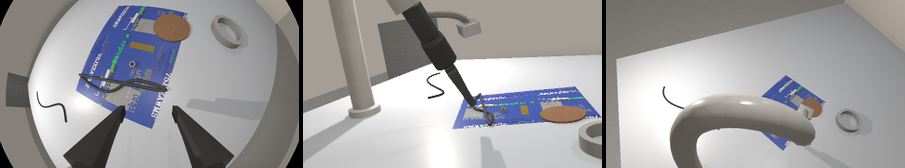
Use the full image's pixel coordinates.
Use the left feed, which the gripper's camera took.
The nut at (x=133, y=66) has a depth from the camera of 20 cm.
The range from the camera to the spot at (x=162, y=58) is 20 cm.
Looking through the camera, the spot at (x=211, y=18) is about 20 cm away.
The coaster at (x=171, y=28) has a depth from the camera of 21 cm.
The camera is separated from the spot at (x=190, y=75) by 19 cm.
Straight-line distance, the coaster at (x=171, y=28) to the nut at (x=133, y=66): 13 cm.
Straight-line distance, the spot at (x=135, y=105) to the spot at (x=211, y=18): 31 cm.
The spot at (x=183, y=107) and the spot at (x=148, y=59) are 12 cm apart.
